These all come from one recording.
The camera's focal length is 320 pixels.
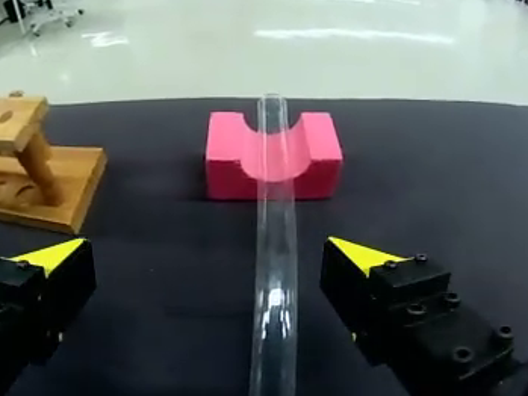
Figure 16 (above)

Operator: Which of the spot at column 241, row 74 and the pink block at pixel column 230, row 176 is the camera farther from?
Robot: the spot at column 241, row 74
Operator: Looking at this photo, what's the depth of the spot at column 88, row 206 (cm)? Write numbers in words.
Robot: nineteen centimetres
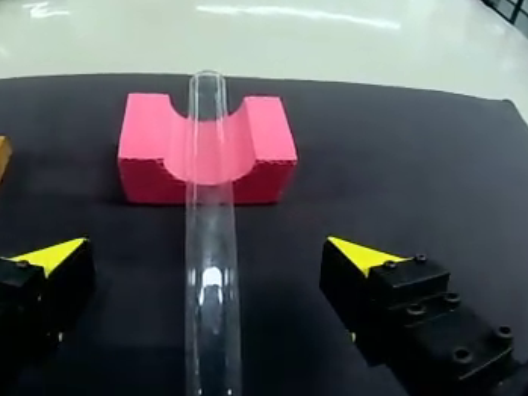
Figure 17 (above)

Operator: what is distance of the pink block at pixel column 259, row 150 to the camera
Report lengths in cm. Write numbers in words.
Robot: fourteen centimetres
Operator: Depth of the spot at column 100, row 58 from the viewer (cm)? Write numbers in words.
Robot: one hundred forty-three centimetres
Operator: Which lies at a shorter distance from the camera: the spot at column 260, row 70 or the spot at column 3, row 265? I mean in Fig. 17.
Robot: the spot at column 3, row 265
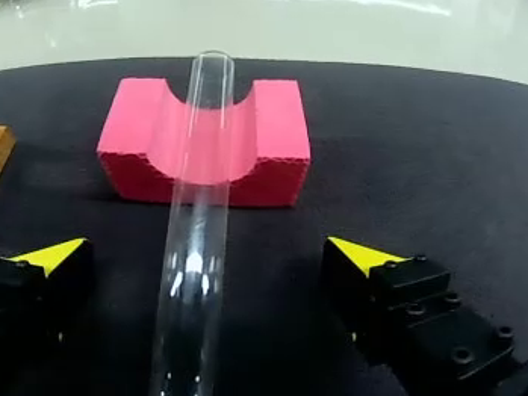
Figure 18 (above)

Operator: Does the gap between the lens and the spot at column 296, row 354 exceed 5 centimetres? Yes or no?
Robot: yes
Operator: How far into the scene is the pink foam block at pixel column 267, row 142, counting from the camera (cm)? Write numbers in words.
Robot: twelve centimetres
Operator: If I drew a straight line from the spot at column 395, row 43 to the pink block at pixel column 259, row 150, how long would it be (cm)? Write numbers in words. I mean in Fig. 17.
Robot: two hundred fifty-three centimetres
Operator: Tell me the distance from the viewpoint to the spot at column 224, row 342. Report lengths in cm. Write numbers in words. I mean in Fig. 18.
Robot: eleven centimetres
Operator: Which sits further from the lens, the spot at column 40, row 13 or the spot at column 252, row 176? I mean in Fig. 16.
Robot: the spot at column 40, row 13
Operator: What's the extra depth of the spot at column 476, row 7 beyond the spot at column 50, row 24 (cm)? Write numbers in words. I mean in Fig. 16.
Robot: sixty-five centimetres
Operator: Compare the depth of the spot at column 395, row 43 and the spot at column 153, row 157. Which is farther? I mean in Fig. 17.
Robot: the spot at column 395, row 43
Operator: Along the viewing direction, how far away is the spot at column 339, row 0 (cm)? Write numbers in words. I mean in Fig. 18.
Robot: one hundred ninety-three centimetres
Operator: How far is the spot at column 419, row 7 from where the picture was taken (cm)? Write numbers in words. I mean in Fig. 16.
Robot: two hundred sixty-seven centimetres
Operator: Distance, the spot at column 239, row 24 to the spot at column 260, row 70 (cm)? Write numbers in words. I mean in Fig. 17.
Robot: fifty-two centimetres
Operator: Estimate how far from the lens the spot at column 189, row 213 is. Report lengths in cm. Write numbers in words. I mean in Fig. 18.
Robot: eleven centimetres
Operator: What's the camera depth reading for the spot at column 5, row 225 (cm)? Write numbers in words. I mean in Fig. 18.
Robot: twelve centimetres
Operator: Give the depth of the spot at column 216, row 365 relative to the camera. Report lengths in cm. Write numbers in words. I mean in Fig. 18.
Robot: eleven centimetres
